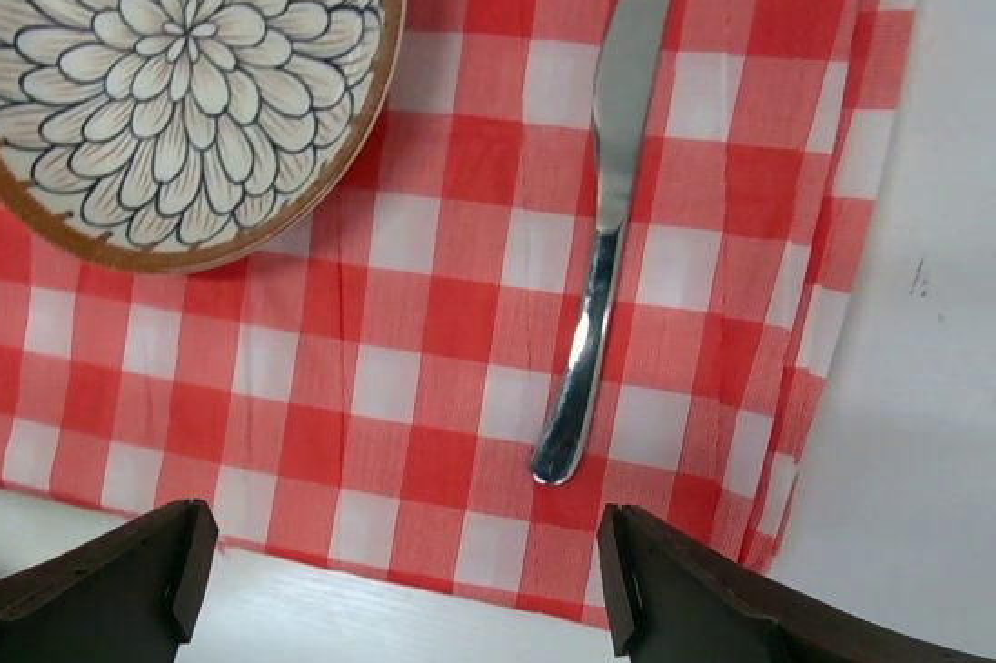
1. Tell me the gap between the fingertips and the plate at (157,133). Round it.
25 centimetres
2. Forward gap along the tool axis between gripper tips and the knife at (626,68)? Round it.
20 centimetres
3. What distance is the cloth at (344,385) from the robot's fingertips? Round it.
17 centimetres
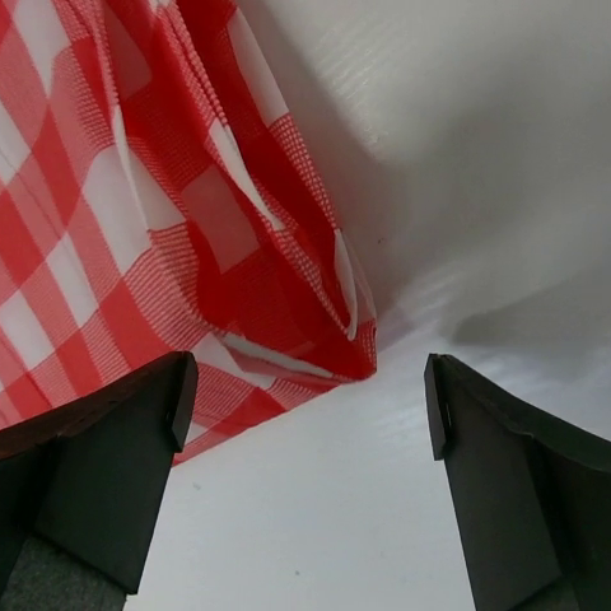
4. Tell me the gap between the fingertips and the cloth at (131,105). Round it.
9 centimetres
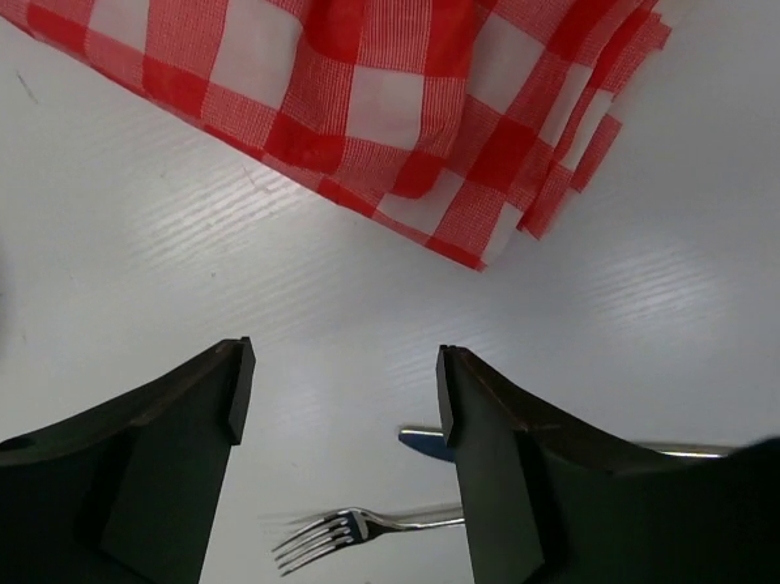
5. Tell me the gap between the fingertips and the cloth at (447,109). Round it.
11 centimetres
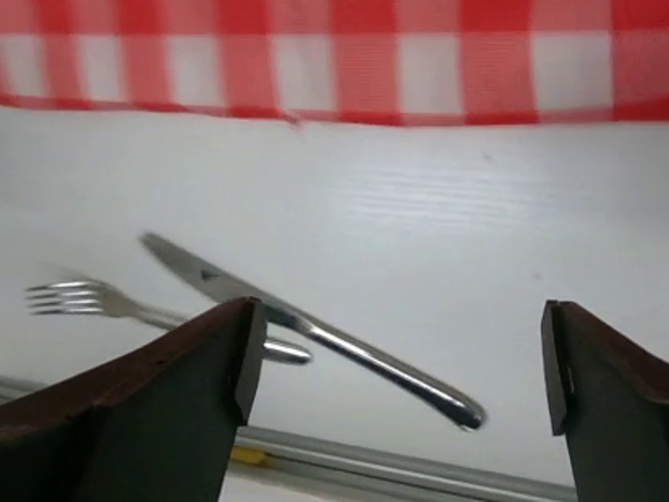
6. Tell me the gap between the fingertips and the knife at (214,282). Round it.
25 centimetres
